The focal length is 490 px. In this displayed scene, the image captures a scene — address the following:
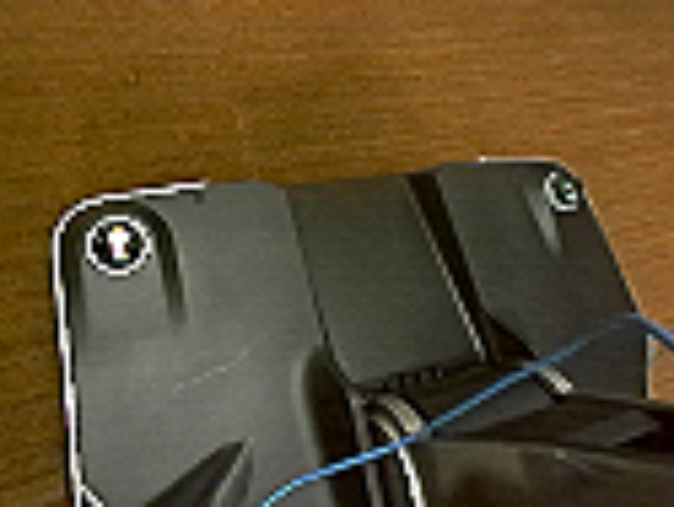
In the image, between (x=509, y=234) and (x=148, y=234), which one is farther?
(x=509, y=234)

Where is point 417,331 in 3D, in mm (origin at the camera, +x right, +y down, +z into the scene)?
(88, 86, 542)

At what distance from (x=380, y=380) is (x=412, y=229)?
0.195 metres

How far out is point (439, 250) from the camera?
1.942 feet

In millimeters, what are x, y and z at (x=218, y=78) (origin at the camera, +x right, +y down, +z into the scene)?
(-184, -271, 749)

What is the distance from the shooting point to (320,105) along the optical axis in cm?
71.8

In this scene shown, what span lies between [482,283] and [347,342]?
17.0cm

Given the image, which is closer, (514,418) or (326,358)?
(514,418)

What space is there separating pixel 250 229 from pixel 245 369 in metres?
0.140

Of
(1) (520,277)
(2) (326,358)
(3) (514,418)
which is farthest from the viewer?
(1) (520,277)

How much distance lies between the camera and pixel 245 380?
438mm

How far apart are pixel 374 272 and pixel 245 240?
156mm

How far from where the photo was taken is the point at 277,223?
504 millimetres

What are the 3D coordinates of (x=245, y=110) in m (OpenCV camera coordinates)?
(-0.133, -0.208, 0.705)

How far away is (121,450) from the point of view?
1.298 ft

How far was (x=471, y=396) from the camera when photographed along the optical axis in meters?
0.406

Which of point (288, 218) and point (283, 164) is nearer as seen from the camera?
point (288, 218)

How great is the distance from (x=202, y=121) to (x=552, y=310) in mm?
506

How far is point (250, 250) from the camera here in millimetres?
484

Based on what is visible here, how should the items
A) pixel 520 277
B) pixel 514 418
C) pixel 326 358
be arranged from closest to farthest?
pixel 514 418, pixel 326 358, pixel 520 277

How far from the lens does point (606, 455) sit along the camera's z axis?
0.850ft

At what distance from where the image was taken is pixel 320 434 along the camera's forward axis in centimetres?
43.1

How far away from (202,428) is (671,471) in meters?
0.332
